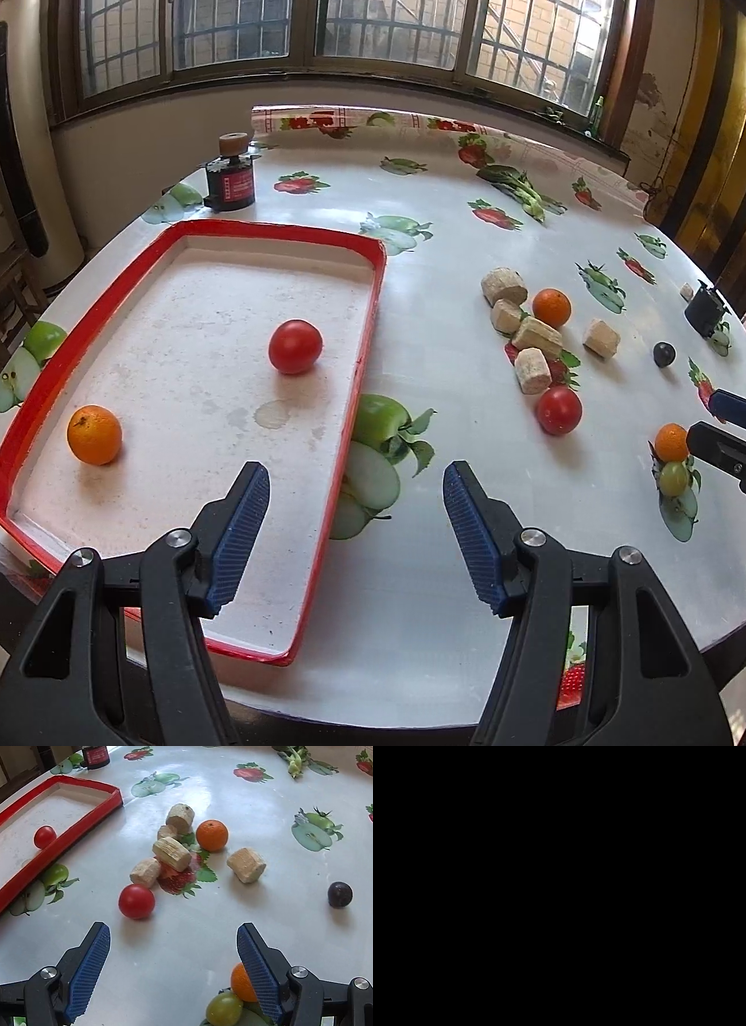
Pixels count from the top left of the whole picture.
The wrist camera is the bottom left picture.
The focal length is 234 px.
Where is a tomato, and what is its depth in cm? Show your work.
Pixel: (137, 901)
Edge pixels: (137, 883), (137, 920)
Span in the image = 920 - 883 = 37 px
Actual span: about 3.3 cm
Depth = focal length * actual span / span in the image = 234 * 3.3 / 37 = 20.9 cm
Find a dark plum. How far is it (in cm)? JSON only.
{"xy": [339, 894], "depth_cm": 18.5}
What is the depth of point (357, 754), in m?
0.418
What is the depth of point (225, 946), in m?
0.187
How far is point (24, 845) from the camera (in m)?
0.309
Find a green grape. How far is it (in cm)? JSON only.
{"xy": [224, 1010], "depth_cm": 13.4}
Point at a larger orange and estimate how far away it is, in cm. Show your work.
Pixel: (212, 835)
Edge pixels: (197, 827), (226, 843)
Span in the image = sqrt((226 - 197)^2 + (843 - 827)^2) = 33 px
Actual span: about 3.7 cm
Depth = focal length * actual span / span in the image = 234 * 3.7 / 33 = 26.2 cm
